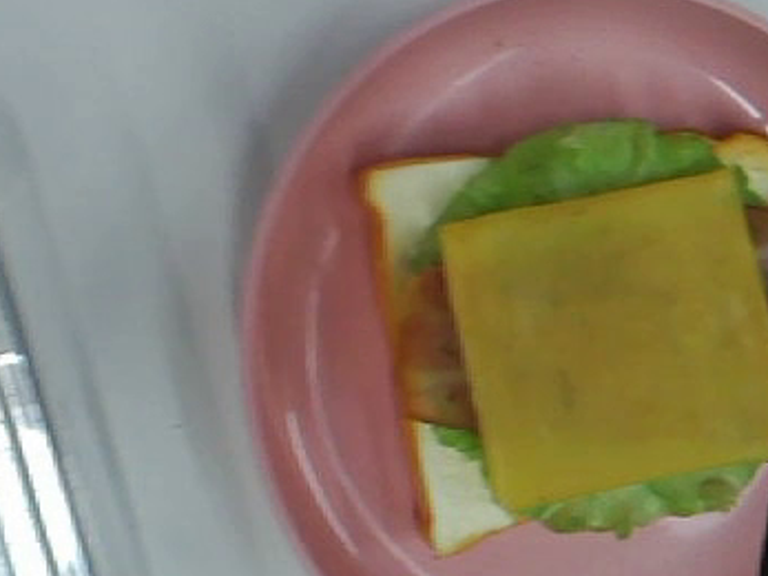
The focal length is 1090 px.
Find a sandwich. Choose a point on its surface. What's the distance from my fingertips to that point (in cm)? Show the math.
Where the fingertips would meet: pixel (318, 568), depth ≈ 12.1 cm
Sandwich: pixel (629, 306), depth ≈ 29.3 cm
Forward = object depth - fingertip depth = 29.3 - 12.1 = 17.2 cm
Right of the fingertips ≈ 8.3 cm
Down from the fingertips ≈ -2.5 cm
Total distance = √(forward² + right² + down²) = √(17.2² + 8.3² + (-2.5)²) = 19.3 cm
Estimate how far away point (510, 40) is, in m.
0.314
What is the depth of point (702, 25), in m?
0.310
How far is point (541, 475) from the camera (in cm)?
29.4
